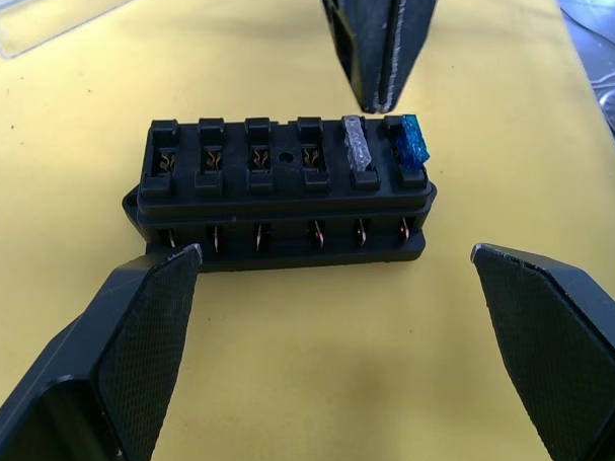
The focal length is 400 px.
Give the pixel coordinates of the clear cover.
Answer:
(53, 12)

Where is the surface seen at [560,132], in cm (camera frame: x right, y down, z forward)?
(12.1, -4.7, 19.0)

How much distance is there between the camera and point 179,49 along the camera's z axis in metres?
0.21

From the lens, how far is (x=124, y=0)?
229 millimetres

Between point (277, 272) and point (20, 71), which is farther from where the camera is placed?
point (20, 71)

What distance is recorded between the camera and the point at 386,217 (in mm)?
130

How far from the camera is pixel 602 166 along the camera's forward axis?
178mm

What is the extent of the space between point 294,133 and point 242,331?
6.9 cm

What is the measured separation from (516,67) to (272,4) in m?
0.14

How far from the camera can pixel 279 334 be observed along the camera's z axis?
127mm

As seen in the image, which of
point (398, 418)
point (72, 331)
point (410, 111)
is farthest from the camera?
point (410, 111)

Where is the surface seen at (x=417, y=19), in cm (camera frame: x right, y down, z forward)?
(2.5, -4.7, 8.9)

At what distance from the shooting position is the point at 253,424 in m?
0.11

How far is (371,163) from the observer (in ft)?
0.42

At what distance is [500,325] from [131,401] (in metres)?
0.08

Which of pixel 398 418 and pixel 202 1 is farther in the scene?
pixel 202 1

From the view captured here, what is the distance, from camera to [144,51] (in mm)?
203

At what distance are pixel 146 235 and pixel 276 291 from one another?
4.6 cm
